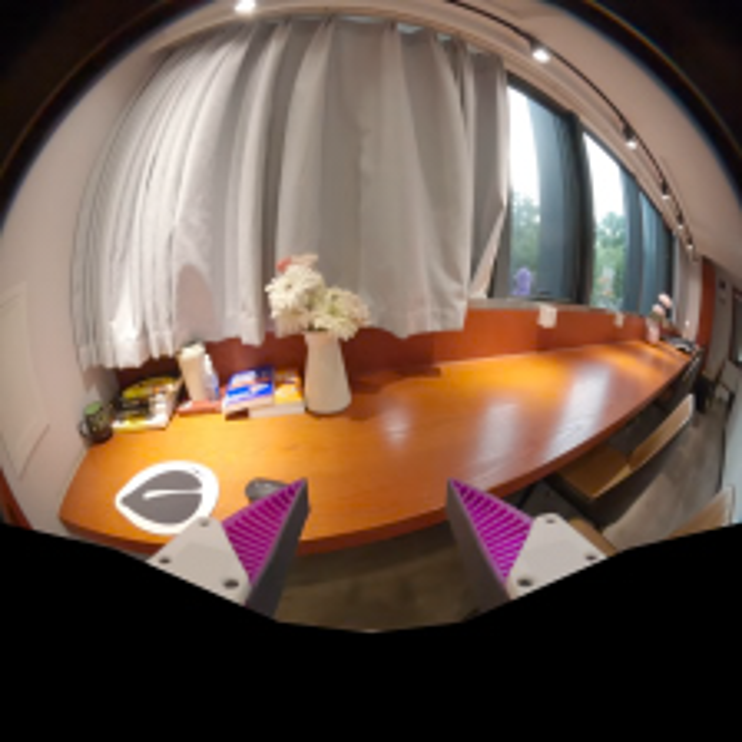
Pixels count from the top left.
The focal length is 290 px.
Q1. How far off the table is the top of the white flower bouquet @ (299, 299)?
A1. 0.376 m

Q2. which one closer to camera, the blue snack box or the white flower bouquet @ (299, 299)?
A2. the white flower bouquet

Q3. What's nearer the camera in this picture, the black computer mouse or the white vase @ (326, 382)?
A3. the black computer mouse

